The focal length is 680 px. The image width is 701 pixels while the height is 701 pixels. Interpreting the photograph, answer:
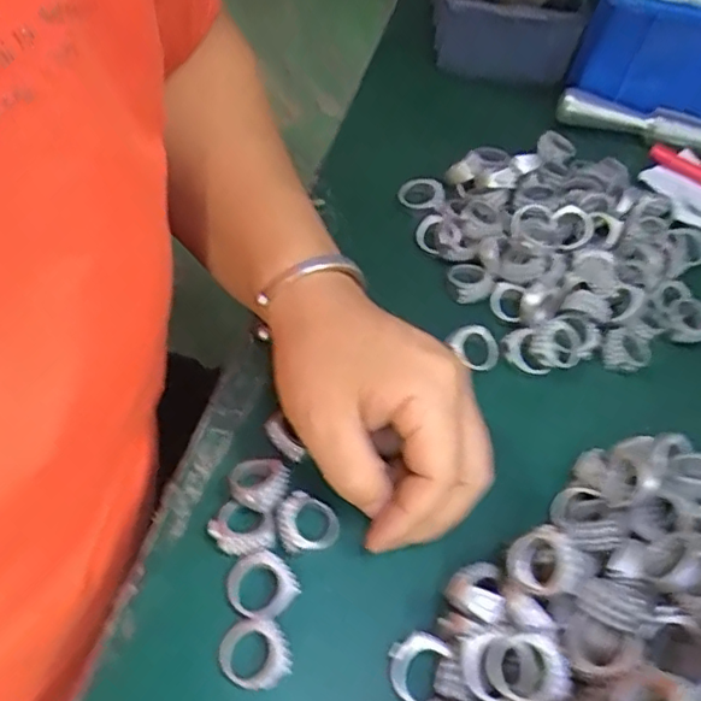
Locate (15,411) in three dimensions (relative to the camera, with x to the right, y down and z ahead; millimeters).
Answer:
(-105, 19, 214)

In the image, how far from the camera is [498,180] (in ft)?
1.278

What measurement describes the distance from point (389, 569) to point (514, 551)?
0.052 metres

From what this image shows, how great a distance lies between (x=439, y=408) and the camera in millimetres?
253

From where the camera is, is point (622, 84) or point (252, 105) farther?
point (622, 84)

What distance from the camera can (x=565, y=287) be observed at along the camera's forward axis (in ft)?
1.164

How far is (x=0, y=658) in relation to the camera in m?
0.252

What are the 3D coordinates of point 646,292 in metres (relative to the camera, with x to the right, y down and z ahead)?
(0.157, -0.031, 0.363)

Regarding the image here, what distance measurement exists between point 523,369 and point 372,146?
30.9 centimetres

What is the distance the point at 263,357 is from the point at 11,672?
0.531 ft

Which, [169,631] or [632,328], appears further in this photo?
[632,328]

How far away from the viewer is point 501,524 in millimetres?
300

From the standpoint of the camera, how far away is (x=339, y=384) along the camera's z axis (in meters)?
0.265

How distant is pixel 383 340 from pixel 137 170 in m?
0.112

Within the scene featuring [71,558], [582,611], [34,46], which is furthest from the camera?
[71,558]

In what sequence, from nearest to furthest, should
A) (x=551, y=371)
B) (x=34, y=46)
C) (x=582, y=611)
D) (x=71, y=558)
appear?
(x=34, y=46)
(x=582, y=611)
(x=71, y=558)
(x=551, y=371)

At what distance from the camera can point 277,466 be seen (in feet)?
0.949

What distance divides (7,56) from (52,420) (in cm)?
11.2

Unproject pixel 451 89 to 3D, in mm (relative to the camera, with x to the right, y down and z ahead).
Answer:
(72, -186, 486)

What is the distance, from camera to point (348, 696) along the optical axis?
0.848ft

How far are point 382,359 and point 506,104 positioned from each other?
29.1cm

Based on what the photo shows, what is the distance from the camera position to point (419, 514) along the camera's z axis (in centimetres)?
25.7

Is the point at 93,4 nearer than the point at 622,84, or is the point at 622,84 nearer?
the point at 93,4
